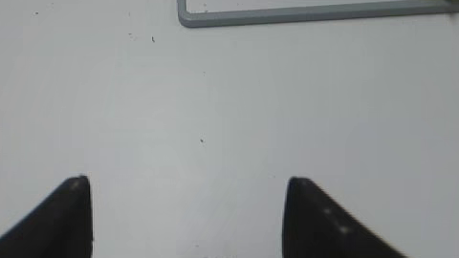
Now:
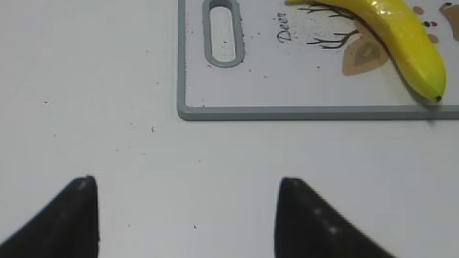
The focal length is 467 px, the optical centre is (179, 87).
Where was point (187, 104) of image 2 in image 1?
[189, 10]
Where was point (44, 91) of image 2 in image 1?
[32, 0]
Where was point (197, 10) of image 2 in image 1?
out of view
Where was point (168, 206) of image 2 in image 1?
[173, 122]
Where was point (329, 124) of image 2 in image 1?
[341, 24]
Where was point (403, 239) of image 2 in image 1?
[411, 145]
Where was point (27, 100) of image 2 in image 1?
[15, 12]
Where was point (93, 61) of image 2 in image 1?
out of view
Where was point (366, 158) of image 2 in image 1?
[379, 60]
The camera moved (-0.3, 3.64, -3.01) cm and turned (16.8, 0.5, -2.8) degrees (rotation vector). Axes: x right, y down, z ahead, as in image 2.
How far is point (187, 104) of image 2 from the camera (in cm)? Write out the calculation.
Same point in image 1: (189, 10)
Lens distortion: small
Without the rotation = (189, 10) rotated by (-16.8, -0.5, 2.8) degrees = (185, 148)
Disparity in y = 148 - 104 = 44 px
Pixels from centre = 148 - 87 = 61 px
Depth = (focal length * move down - pixels from centre * move ahead) / disparity = (467 * 3.64 - 61 * (-3.01)) / 44 = (1699.88 - (-183.61)) / 44 = 1883.49 / 44 = 42.8 cm
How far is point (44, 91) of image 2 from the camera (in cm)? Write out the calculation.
Same point in image 1: (32, 0)
Lens distortion: small
Without the rotation = (32, 0) rotated by (-16.8, -0.5, 2.8) degrees = (31, 131)
Disparity in y = 131 - 91 = 40 px
Pixels from centre = 131 - 87 = 44 px
Depth = (focal length * move down - pixels from centre * move ahead) / disparity = (467 * 3.64 - 44 * (-3.01)) / 40 = (1699.88 - (-132.44)) / 40 = 1832.32 / 40 = 45.8 cm
